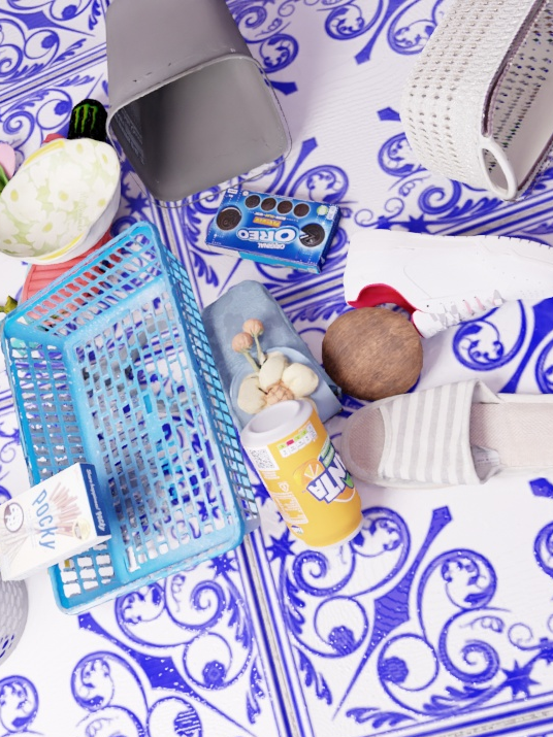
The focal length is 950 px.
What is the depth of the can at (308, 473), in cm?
94.8
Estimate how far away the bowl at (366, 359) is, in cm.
101.0
